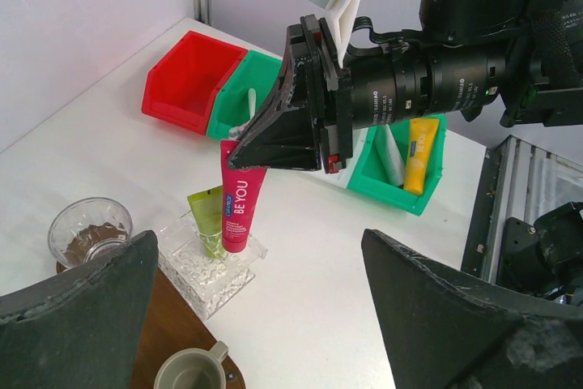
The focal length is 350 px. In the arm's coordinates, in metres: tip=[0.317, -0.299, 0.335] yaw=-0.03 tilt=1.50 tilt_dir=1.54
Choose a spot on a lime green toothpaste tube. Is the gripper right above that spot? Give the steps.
Lime green toothpaste tube: at (203, 200)
Where the gripper would land: (236, 363)
Error right in the image: about -0.045 m
Error up in the image: about 0.136 m
Image right, in the arm's axes = (cos(yaw), sin(yaw)) = (cos(-0.03), sin(-0.03)) = (1.000, -0.030)
Image up, in the arm's axes = (-sin(yaw), cos(yaw)) = (0.030, 1.000)
Move = error right * image right + error up * image up = -0.045 * (1.000, -0.030) + 0.136 * (0.030, 1.000) = (-0.041, 0.137) m
Target = tip + move = (0.317, -0.299) + (-0.041, 0.137) = (0.276, -0.162) m
Length of the move = sqrt((-0.041)^2 + 0.137^2) = 0.143 m
Lined up (within 0.02 m)? 0.143 >= 0.02, so no
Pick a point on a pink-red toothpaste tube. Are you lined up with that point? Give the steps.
Pink-red toothpaste tube: at (241, 181)
Where the gripper would land: (236, 363)
Error right in the image: about -0.007 m
Error up in the image: about 0.122 m
Image right, in the arm's axes = (cos(yaw), sin(yaw)) = (cos(-0.03), sin(-0.03)) = (1.000, -0.030)
Image up, in the arm's axes = (-sin(yaw), cos(yaw)) = (0.030, 1.000)
Move = error right * image right + error up * image up = -0.007 * (1.000, -0.030) + 0.122 * (0.030, 1.000) = (-0.003, 0.122) m
Target = tip + move = (0.317, -0.299) + (-0.003, 0.122) = (0.314, -0.177) m
Length of the move = sqrt((-0.003)^2 + 0.122^2) = 0.122 m
Lined up (within 0.02 m)? 0.122 >= 0.02, so no
